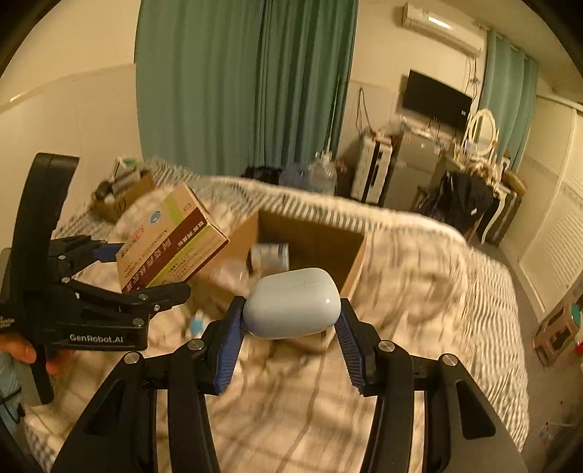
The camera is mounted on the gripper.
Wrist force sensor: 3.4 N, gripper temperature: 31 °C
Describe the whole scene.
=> A black gripper holds a small carton above a bed with patterned, rumpled covers, where an open cardboard box sits. Behind the bed are green curtains, luggage and a dark screen on the wall. An air conditioner is mounted near the ceiling, and a person's hand is visible at the left edge.
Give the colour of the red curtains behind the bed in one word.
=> Green
From the camera, how far is the surface at column 474, row 199?
=> Roughly 1010 mm.
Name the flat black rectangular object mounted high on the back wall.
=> A TV or monitor
What distance is the surface at column 311, row 113 from the camera at?
=> I'd estimate 2041 mm.
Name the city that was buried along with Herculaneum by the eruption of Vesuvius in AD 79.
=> Pompeii was buried along with Herculaneum by that eruption.
Is the camera more than 60 mm away from the spot seen at column 293, row 302? (Y/N)
=> Y
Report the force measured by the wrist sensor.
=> 3.4 N
